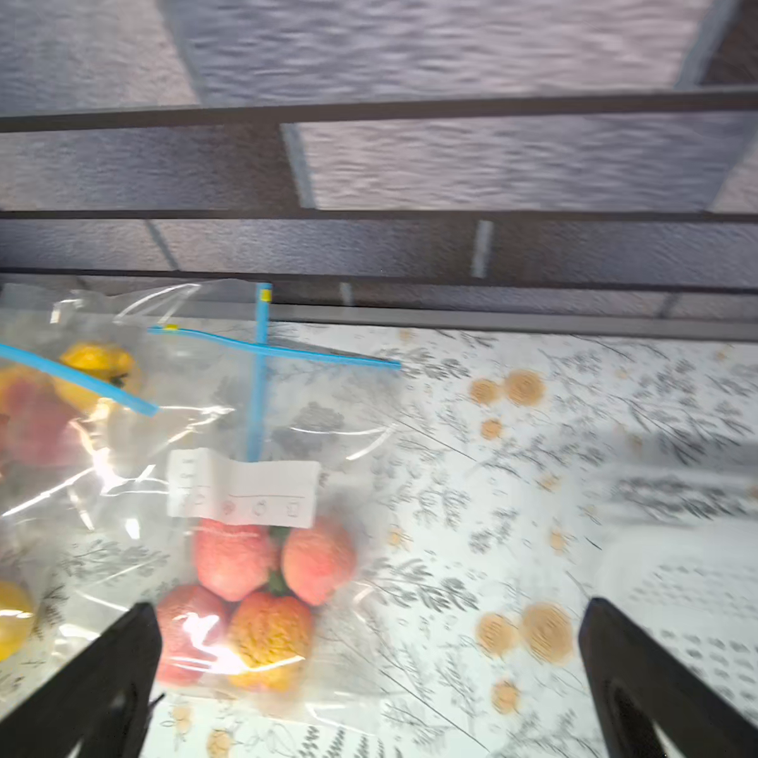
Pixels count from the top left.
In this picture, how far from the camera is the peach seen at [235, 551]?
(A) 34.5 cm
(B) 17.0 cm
A
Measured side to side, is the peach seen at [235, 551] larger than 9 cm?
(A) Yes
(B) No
B
